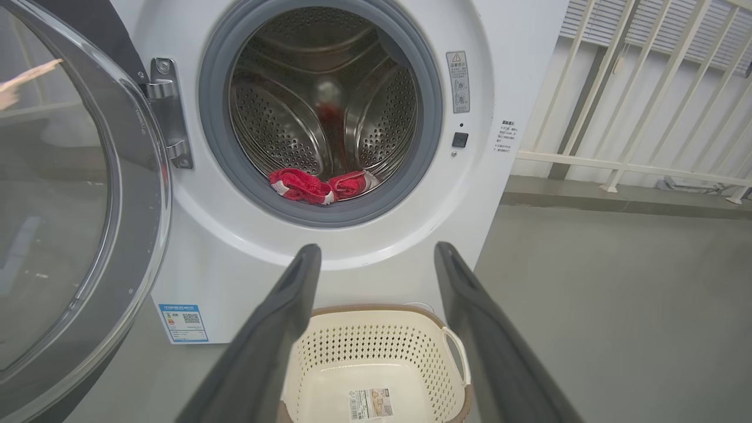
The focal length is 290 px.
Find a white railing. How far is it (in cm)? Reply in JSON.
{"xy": [646, 145], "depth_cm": 145.9}
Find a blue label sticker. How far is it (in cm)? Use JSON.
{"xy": [181, 315], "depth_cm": 50.2}
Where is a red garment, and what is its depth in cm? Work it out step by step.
Location: (296, 185)
Edge pixels: (269, 176), (334, 197)
Size in pixels = sqrt((334 - 269)**2 + (197 - 176)**2) = 68 px
Physical size ~ 11.6 cm
Depth = focal length * physical size / size in pixels = 290 * 11.6 / 68 = 49.5 cm
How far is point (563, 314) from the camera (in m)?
0.76
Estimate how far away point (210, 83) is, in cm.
35.1
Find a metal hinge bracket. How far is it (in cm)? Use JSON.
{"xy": [163, 90], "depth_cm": 32.6}
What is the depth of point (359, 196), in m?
0.51
